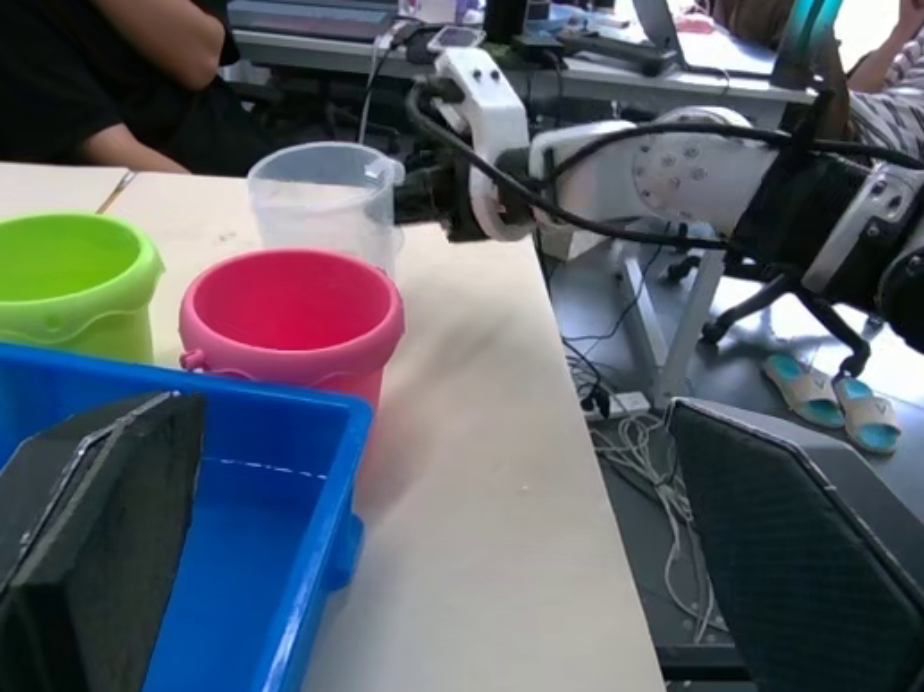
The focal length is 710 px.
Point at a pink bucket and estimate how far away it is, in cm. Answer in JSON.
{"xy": [306, 317], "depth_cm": 40.7}
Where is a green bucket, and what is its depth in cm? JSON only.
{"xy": [84, 306], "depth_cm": 34.0}
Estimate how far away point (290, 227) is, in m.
0.431
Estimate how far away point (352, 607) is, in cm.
31.9
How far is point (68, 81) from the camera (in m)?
0.897
